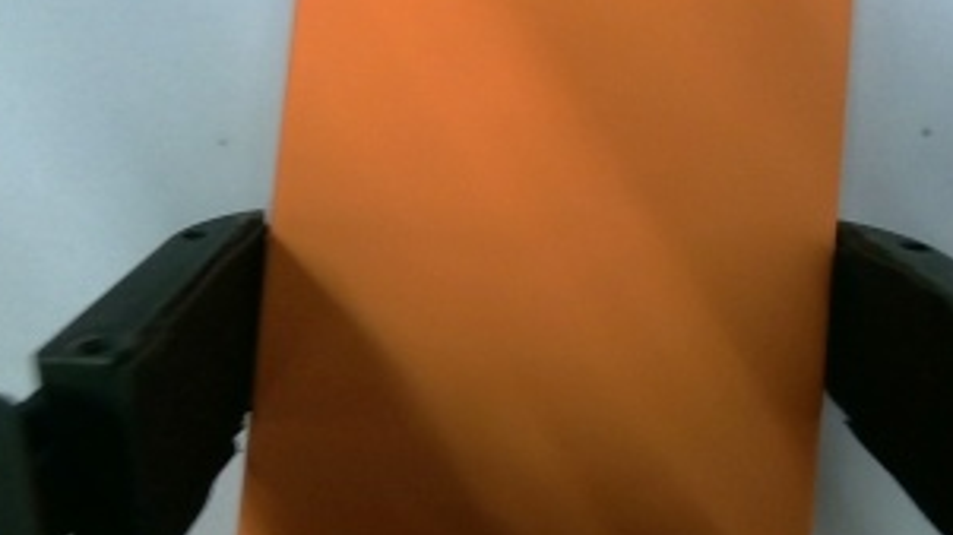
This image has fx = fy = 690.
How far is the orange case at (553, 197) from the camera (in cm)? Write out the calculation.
Real size ≈ 6.6 cm
Opposite edges: (280, 175), (835, 221)
Size in the image = √((835 − 280)² + (221 − 175)²) = 557 px
Distance = focal length × real size / size in the image = 690 × 6.6 / 557 = 8.2 cm
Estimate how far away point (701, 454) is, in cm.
8.0
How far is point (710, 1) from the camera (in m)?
0.08
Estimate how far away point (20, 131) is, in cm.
10.4
